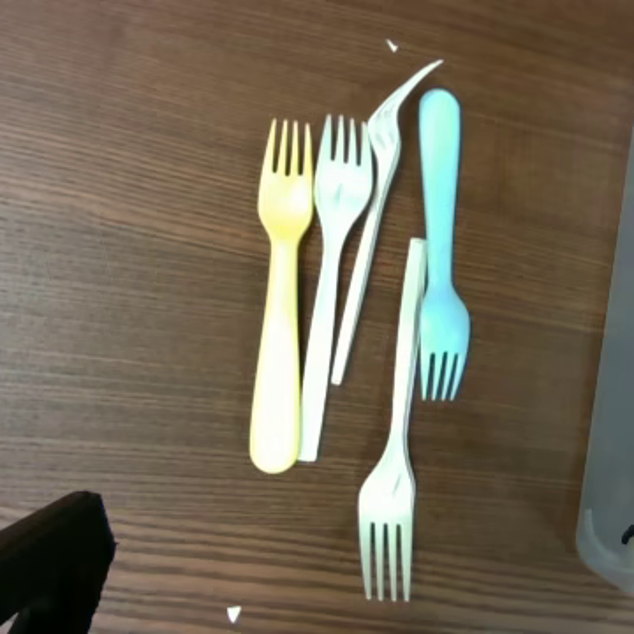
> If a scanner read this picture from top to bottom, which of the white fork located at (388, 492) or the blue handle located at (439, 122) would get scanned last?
the white fork
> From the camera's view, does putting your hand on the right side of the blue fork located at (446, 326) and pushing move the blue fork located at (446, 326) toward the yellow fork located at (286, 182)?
yes
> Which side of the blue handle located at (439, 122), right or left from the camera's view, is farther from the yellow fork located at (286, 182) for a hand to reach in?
right
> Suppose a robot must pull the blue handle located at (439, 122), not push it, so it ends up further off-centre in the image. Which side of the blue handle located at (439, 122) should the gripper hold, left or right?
right
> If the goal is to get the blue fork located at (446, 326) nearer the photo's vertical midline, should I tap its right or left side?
right
